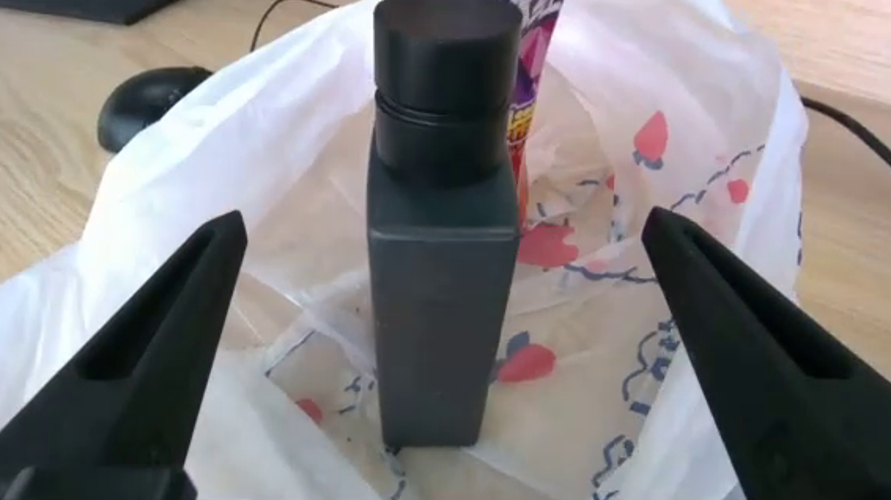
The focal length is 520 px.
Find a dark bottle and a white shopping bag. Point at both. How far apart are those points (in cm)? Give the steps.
Dark bottle: at (441, 341), depth ≈ 12.7 cm
White shopping bag: at (192, 169), depth ≈ 20.3 cm
Gap in the image plane ≈ 10.9 cm
Depth gap = 20.3 − 12.7 = 7.6 cm
Total distance = √(gap in the image plane² + depth gap²) = √(10.9² + 7.6²) = 13.3 cm
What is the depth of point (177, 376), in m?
0.083
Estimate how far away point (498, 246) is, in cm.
10.3
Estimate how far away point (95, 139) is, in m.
0.335
